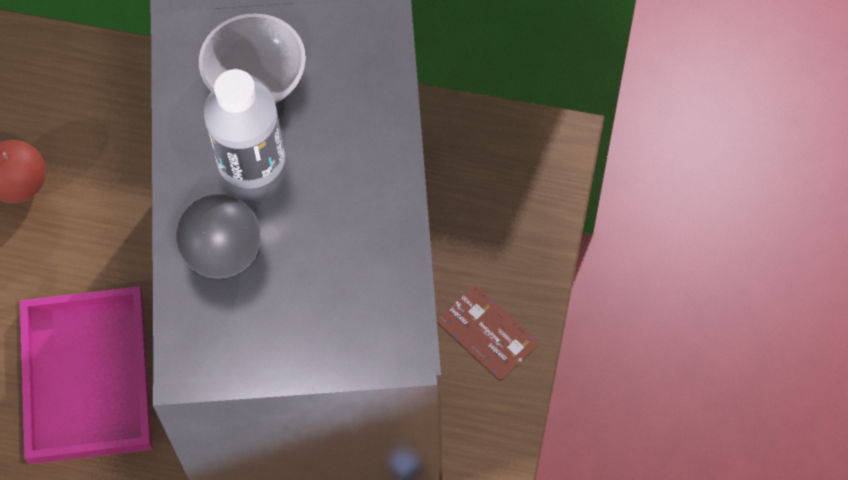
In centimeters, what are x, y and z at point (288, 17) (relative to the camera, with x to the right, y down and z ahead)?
(-11.5, -18.9, 145.7)

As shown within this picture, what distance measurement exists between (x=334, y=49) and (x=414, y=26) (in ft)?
2.51

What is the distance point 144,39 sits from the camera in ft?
5.84

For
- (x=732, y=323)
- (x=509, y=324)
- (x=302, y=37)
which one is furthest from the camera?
(x=732, y=323)

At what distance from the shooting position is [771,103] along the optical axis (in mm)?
2740

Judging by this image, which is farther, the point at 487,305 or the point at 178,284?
the point at 487,305

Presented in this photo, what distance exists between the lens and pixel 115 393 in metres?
1.62

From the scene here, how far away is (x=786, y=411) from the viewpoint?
252.7 centimetres

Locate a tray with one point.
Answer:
(85, 375)

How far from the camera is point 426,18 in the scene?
2175mm

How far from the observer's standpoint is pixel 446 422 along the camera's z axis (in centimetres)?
160.3

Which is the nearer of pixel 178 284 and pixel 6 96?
pixel 178 284

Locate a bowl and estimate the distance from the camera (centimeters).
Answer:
(254, 53), 143.8 centimeters

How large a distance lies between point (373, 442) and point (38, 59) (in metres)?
0.60

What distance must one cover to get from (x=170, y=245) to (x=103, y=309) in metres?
0.31

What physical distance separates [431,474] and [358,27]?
0.40 meters

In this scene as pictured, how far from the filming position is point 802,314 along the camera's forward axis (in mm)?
2590

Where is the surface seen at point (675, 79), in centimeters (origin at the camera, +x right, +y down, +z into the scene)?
(40.5, -25.8, 276.0)

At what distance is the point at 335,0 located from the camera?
4.802ft
